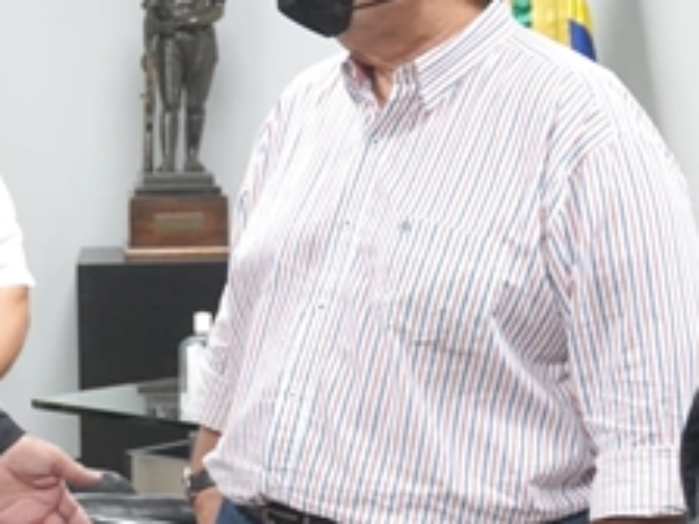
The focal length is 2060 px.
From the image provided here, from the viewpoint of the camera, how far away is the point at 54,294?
21.6 ft

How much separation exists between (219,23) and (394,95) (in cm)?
477

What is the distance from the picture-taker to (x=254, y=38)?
6.66m

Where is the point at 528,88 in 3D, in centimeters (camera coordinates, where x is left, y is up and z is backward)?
(-17, 17, -198)

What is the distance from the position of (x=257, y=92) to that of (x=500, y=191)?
480 centimetres

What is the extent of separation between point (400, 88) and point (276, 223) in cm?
20

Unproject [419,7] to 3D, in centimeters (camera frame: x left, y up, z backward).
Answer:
(-7, 25, -204)

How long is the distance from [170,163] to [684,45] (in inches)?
66.5

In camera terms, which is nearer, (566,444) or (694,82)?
(566,444)

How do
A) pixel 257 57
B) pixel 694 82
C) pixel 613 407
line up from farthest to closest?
pixel 257 57, pixel 694 82, pixel 613 407

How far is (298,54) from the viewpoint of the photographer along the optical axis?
21.5 feet

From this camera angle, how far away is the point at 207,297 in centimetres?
619

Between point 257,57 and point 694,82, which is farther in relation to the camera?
point 257,57

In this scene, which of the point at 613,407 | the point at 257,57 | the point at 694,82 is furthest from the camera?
the point at 257,57

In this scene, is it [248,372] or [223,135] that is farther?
[223,135]

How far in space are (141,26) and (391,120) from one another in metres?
4.87

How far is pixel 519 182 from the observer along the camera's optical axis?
1936mm

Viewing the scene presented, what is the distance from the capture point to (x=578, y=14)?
551 centimetres

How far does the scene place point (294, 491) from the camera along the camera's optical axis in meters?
1.98

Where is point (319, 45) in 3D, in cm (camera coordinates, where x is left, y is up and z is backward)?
(9, 68, -645)

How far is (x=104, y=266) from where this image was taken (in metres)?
6.25

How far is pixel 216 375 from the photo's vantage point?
7.40 feet

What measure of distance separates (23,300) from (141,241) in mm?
3495
